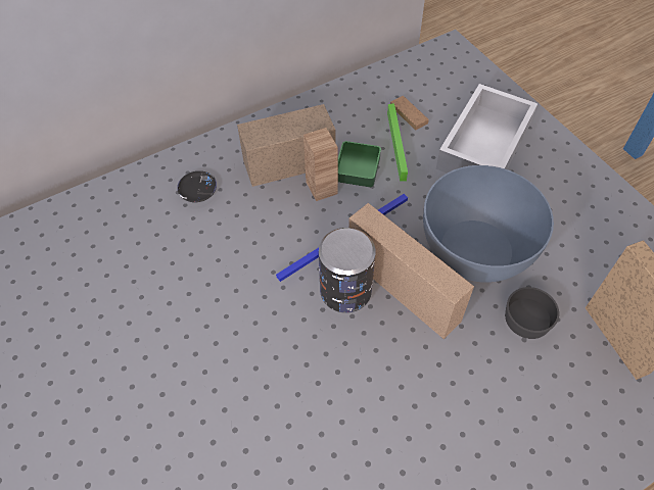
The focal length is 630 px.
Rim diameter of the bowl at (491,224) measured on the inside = 7 inches
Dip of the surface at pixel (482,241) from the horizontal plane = 0°
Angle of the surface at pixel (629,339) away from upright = 0°
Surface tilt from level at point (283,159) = 90°
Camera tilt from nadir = 34°
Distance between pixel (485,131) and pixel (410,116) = 5 inches
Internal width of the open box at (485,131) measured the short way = 3 inches
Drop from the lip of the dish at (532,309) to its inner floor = 1 inch
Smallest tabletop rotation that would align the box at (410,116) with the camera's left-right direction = 56°
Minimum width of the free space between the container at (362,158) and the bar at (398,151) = 1 inch
